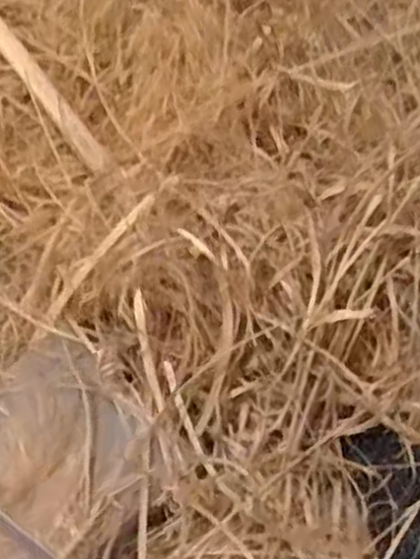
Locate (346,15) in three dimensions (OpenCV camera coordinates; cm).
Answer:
(13.1, -24.9, 78.2)

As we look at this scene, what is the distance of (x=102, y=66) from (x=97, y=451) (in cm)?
39.8

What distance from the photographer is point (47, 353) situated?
67.0 centimetres

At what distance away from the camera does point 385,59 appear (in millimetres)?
775

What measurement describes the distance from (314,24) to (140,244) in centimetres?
29.4

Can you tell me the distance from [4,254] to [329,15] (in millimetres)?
386

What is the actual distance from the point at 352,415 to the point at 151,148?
32.8 cm

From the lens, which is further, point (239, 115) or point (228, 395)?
point (239, 115)

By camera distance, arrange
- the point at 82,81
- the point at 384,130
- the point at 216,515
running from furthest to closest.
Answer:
the point at 82,81 → the point at 384,130 → the point at 216,515

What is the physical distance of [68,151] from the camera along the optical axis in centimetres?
80.0

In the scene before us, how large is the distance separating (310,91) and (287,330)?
24.6 centimetres

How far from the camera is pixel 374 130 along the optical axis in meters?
0.736

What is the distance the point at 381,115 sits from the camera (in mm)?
753

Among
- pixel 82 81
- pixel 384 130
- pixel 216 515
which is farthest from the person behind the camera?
pixel 82 81

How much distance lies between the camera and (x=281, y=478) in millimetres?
634

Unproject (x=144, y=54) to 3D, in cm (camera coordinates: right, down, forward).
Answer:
(-6.3, -21.6, 79.8)

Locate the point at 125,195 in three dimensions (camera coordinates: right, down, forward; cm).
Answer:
(-8.0, -7.8, 76.3)

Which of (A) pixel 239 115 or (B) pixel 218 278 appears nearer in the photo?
(B) pixel 218 278

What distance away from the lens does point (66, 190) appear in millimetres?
781

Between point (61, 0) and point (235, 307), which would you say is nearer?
point (235, 307)

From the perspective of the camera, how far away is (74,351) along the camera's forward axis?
65.7 centimetres

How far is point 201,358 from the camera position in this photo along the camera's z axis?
65.3 cm

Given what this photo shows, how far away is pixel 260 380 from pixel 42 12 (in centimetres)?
47.1
